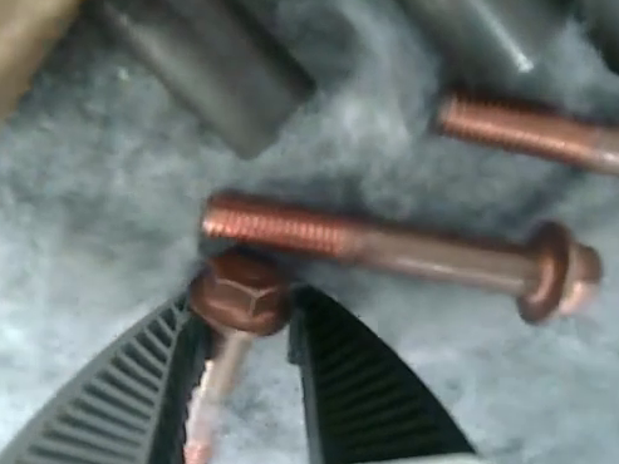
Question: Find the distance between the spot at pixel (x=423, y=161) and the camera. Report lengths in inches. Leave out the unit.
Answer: 4.9

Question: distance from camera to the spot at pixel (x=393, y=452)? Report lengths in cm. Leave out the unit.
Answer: 8.3

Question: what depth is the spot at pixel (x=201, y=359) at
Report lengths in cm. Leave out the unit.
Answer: 11.5

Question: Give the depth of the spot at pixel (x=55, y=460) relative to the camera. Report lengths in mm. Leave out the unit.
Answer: 79

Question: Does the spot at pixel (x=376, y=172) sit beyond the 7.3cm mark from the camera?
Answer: yes

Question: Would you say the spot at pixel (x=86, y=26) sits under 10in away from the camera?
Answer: yes

